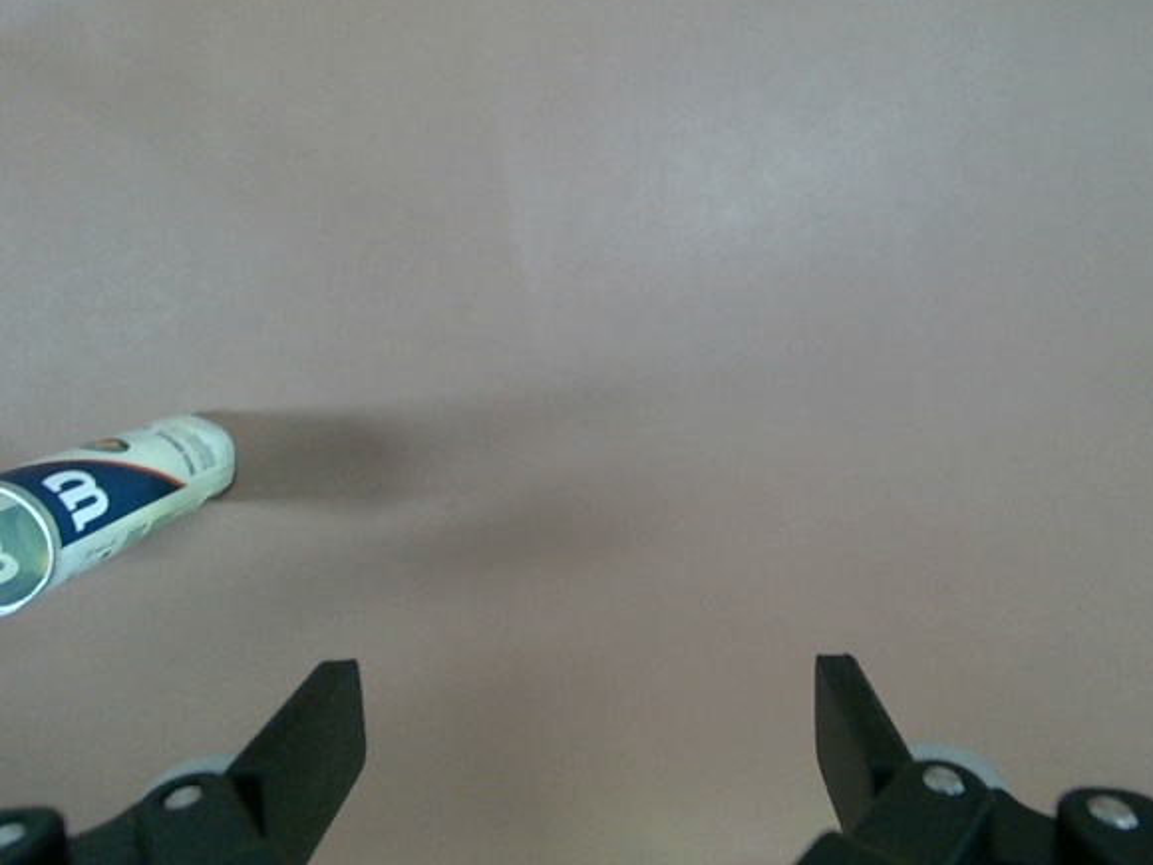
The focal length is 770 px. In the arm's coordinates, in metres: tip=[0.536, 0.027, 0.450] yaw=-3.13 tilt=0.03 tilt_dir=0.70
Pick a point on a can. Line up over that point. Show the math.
Can: at (76, 506)
Where the gripper would land: (635, 387)
Error right in the picture ≈ -0.319 m
Error up in the picture ≈ -0.039 m
Picture right, in the arm's axes = (cos(yaw), sin(yaw)) = (cos(-3.13), sin(-3.13)) = (-1.000, -0.012)
Picture up, in the arm's axes = (-sin(yaw), cos(yaw)) = (0.012, -1.000)
Move = error right × picture right + error up × picture up = -0.319 × (-1.000, -0.012) + (-0.039) × (0.012, -1.000) = (0.319, 0.043) m
Target = tip + move = (0.536, 0.027) + (0.319, 0.043) = (0.855, 0.070) m
Length of the move = √(0.319² + 0.043²) = 0.322 m
Lined up before moving (within 0.02 m)? 0.322 ≥ 0.02, so no
